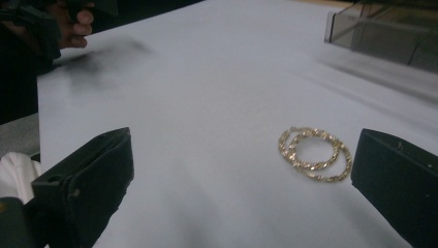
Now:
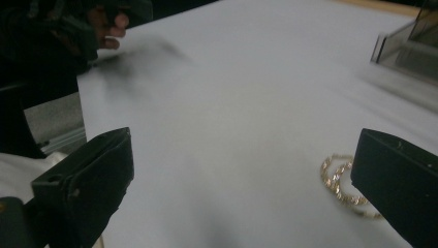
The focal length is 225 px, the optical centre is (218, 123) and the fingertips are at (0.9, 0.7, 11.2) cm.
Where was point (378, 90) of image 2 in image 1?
[336, 70]
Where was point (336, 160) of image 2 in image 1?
[294, 132]
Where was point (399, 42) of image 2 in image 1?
[353, 20]
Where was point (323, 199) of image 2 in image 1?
[280, 169]
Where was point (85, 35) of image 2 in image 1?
[45, 24]
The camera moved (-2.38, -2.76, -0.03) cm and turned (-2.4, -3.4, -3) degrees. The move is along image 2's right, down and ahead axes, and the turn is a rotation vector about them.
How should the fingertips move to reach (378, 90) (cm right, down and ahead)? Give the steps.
Match in image 1: (336, 70)
Lens distortion: small
Corrected for the turn = (336, 70) rotated by (2.4, 3.4, 3) degrees = (358, 65)
Shift in y = 65 − 90 = -25 px
Pixels from centre = 65 − 123 = -58 px
Depth = (focal length × move down − pixels from centre × move ahead) ÷ shift = (225 × (-2.76) − (-58) × (-0.03)) ÷ (-25) = (-621 − 1.74) ÷ (-25) = -622.74 ÷ (-25) = 24.9 cm
Right of the camera ≈ 17.9 cm
Down from the camera ≈ -3.7 cm
Offset = (right, down, depth) − fingertips = (17.9, -3.7, 24.9) − (0.9, 0.7, 11.2) = (17.0, -4.4, 13.7) cm
Is that point where the fingertips would close? no
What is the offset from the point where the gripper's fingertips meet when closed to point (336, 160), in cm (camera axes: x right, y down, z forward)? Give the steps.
Match in image 1: (294, 132)
Lens distortion: small
Corrected for the turn = (294, 132) rotated by (2.4, 3.4, 3) degrees = (309, 127)
Shift in y = 127 − 160 = -33 px
Pixels from centre = 127 − 123 = 4 px
Depth = (focal length × move down − pixels from centre × move ahead) ÷ shift = (225 × (-2.76) − 4 × (-0.03)) ÷ (-33) = (-621 − (-0.12)) ÷ (-33) = -620.88 ÷ (-33) = 18.8 cm
Right of the camera = (x − centre x) × depth ÷ focal length = (336 − 218) × 18.8 ÷ 225 = 9.9 cm
Down from the camera = (y − centre y) × depth ÷ focal length = (160 − 123) × 18.8 ÷ 225 = 3.1 cm
Offset = (right, down, depth) − fingertips = (9.9, 3.1, 18.8) − (0.9, 0.7, 11.2) = (9.0, 2.4, 7.6) cm
Is that point where the fingertips would close? no
